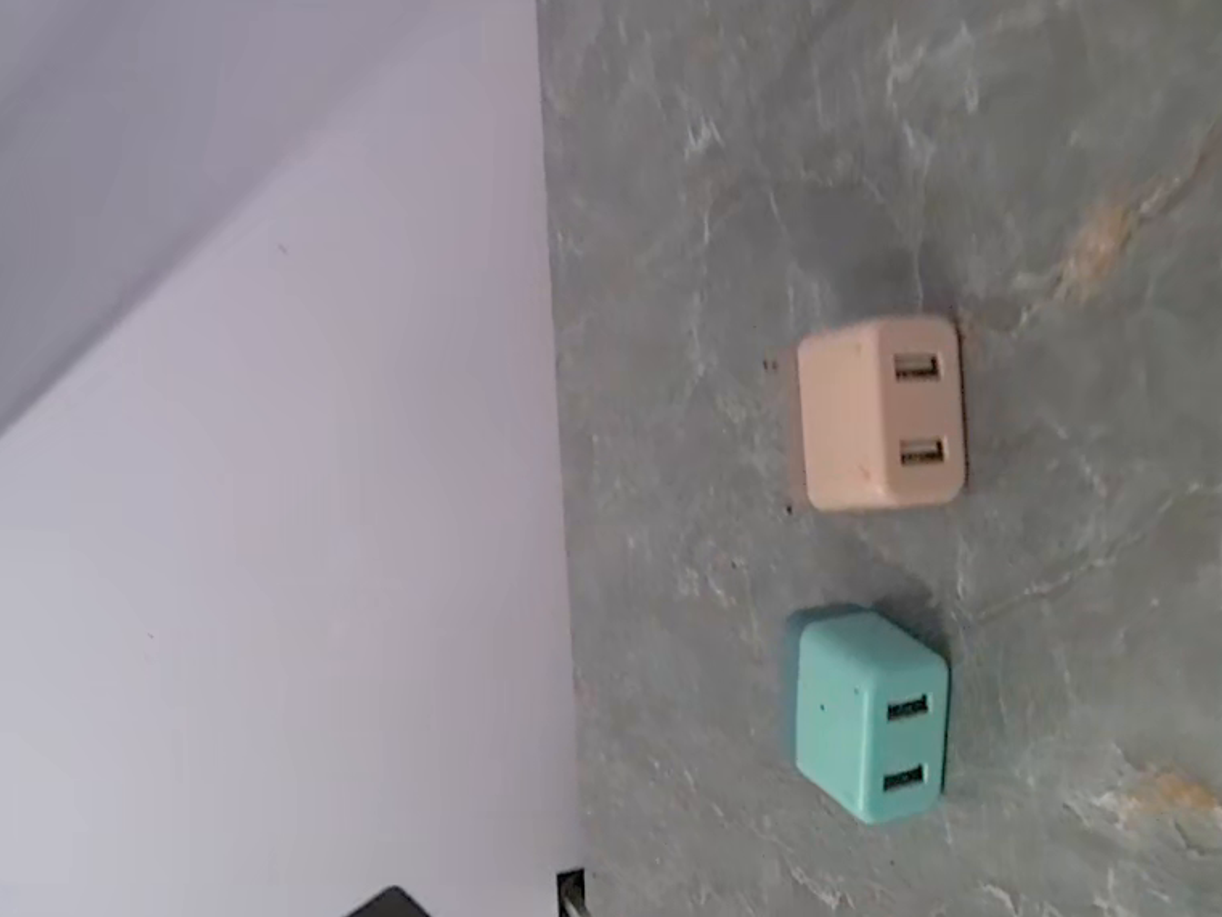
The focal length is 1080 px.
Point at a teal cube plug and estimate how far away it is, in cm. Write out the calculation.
Position in the image: (872, 684)
Opposite edges: (869, 611), (869, 823)
Span in the image = 823 - 611 = 212 px
Real span ≈ 5.0 cm
Distance from the camera = focal length × real span / span in the image = 1080 × 5.0 / 212 = 25.5 cm
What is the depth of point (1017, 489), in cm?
23.2
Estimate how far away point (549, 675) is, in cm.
63.5
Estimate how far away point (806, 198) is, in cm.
29.8
